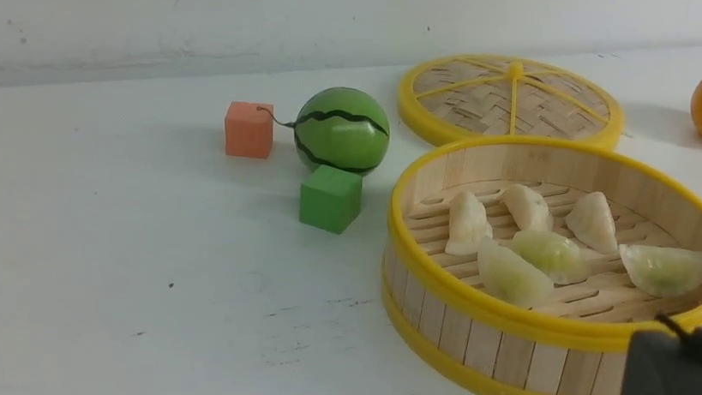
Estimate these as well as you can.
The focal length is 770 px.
If you measured from the camera, would the steamer at (510, 355) or pixel (425, 74) be closer? Tell me briefly.
Answer:
The steamer at (510, 355).
Could you work out the distance between pixel (425, 74) and the steamer at (510, 355)? Answer in centimetres. Roughly is fine. Tell me briefly.
Answer:
Roughly 41 centimetres in a straight line.
how far away is pixel (658, 94) from the camera in this shot
Answer in centimetres. Roughly is fine. Tell me briefly.
Answer:
Around 87 centimetres.
quick q: pixel (518, 371) under 60 centimetres from the cam?
Answer:
yes
Camera distance of pixel (115, 52)? Answer in centimetres. Roughly is fine. Tell me briefly.
Answer:
Its depth is about 79 centimetres.
Give me the depth of pixel (88, 203). Answer in centimetres. Roughly is fine. Tell me briefly.
Answer:
Maybe 59 centimetres.
ok so pixel (382, 254) and pixel (511, 59), which one is further away from the camera in this shot
Tell me briefly.
Answer:
Pixel (511, 59) is farther.
